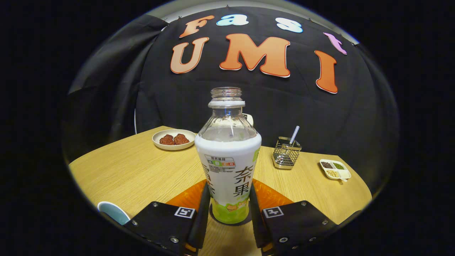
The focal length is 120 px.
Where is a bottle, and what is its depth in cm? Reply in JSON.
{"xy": [228, 139], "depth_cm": 7.9}
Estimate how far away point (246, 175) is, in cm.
9.1
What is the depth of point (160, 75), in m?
0.614
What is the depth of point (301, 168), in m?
0.306
